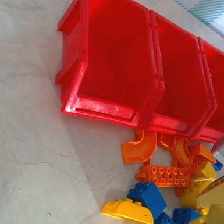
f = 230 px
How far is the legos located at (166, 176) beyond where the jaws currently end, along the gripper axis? ~22.0 cm
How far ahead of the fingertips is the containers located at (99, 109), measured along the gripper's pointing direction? ~21.1 cm
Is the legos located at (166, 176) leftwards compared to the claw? no
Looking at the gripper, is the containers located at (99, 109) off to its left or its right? right
